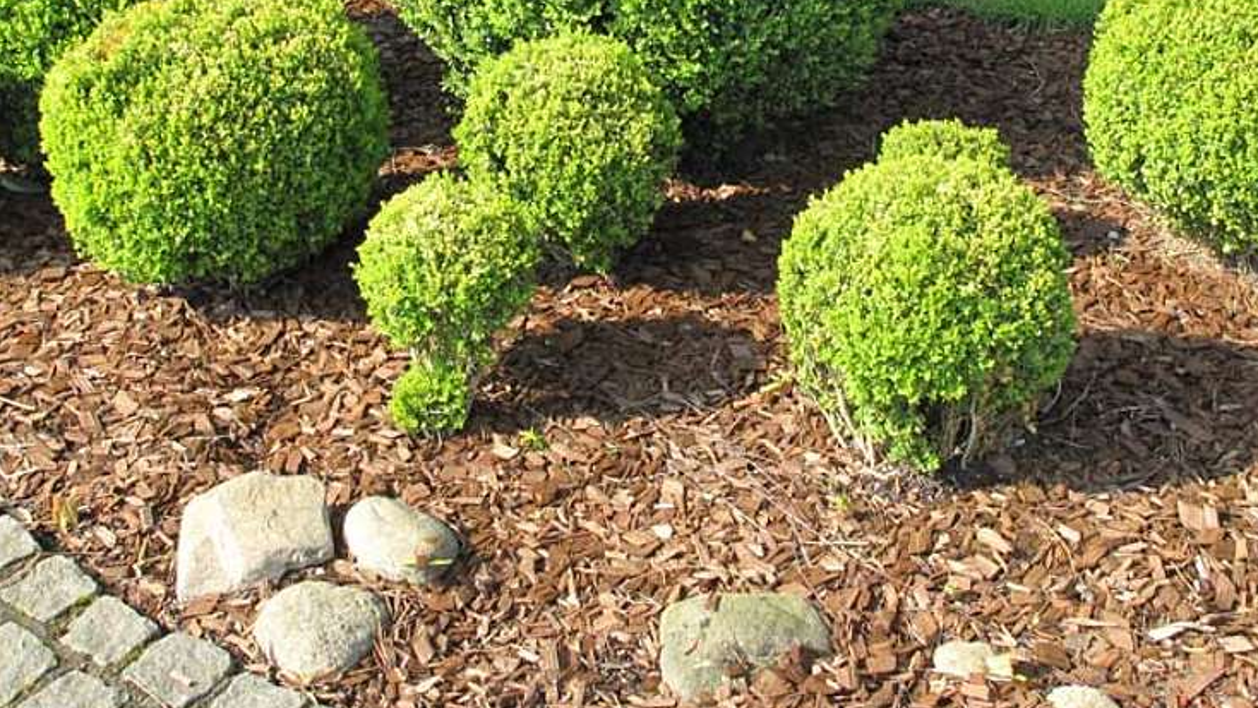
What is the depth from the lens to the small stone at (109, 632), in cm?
412.1
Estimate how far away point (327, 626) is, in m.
4.059
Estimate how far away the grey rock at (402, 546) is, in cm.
428.9
